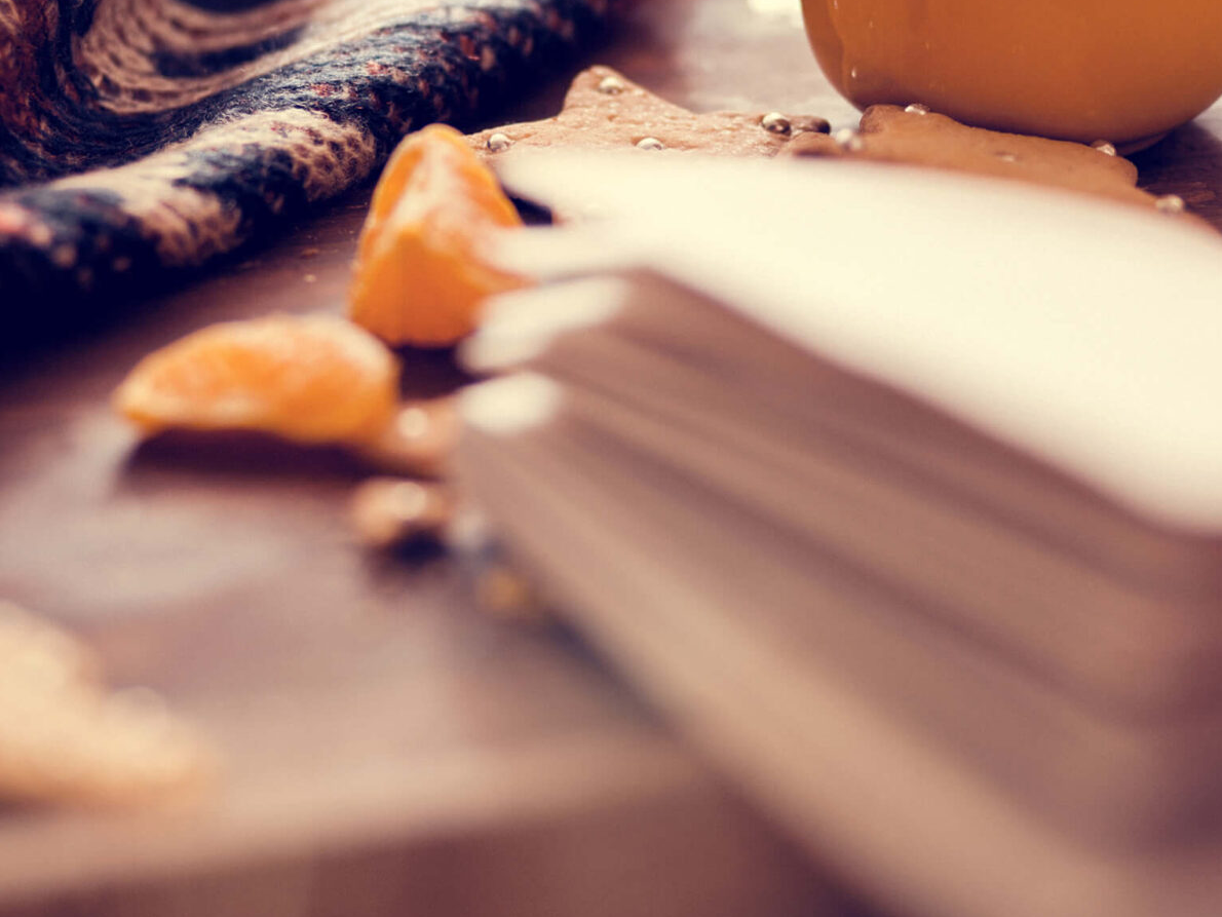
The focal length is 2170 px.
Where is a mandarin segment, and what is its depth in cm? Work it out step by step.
Position in the image: (267, 380)
Edge pixels: (119, 386), (396, 377)
Span in pixels = √((396 - 119)² + (386 - 377)²) = 277 px
True span ≈ 3.7 cm
Distance from the camera = focal length × true span / span in pixels = 2170 × 3.7 / 277 = 29.0 cm
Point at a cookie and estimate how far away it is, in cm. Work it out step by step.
Position in the image: (986, 153)
Edge pixels: (789, 141), (1180, 199)
Span in pixels = √((1180 - 789)² + (199 - 141)²) = 395 px
True span ≈ 5.9 cm
Distance from the camera = focal length × true span / span in pixels = 2170 × 5.9 / 395 = 32.4 cm
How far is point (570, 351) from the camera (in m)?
0.265
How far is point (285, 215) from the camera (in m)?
0.329
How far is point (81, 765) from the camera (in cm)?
24.1
